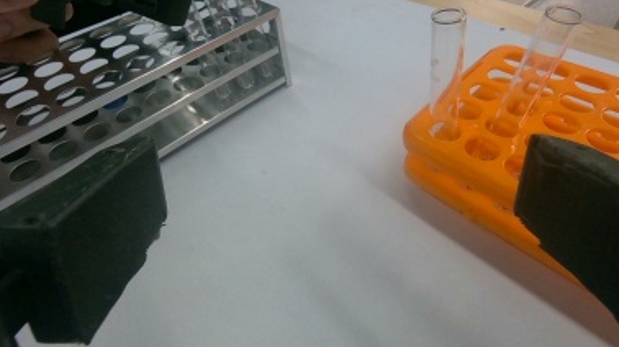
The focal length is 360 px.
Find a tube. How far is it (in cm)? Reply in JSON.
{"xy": [549, 43], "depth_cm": 15.5}
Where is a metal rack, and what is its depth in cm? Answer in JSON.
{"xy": [136, 77], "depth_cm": 22.7}
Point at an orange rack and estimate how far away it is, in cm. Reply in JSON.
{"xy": [596, 110], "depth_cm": 20.1}
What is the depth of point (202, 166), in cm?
26.8
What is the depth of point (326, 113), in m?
0.296
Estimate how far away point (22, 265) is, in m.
0.053
